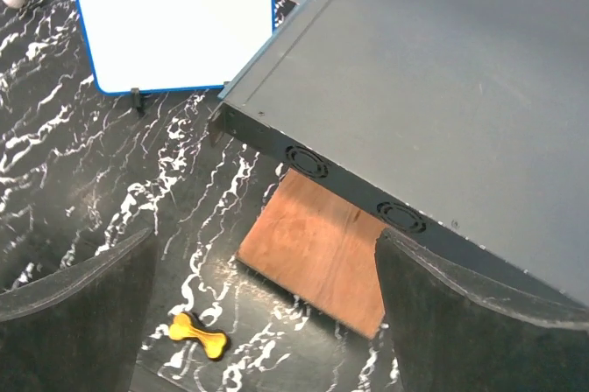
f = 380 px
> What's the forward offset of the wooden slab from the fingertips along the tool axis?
Still 0.210 meters.
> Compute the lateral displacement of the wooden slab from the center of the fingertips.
Best guess: 0.064 meters right.
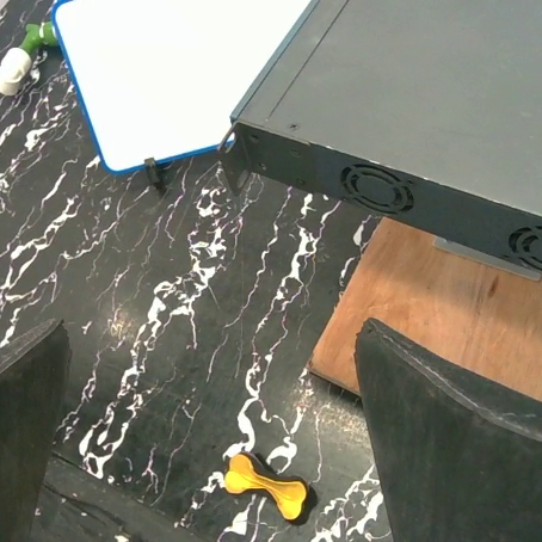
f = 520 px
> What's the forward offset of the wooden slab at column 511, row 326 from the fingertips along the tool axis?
Still 0.171 meters.
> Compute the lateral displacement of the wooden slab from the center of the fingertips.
Best guess: 0.279 meters right.
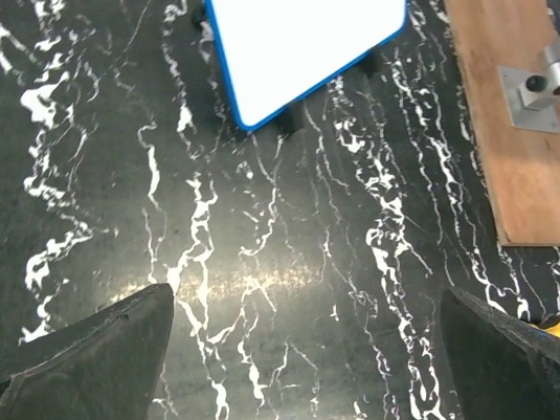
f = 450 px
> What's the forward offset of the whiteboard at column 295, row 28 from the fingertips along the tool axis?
Still 0.356 meters.
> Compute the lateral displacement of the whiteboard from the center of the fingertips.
Best guess: 0.013 meters left.
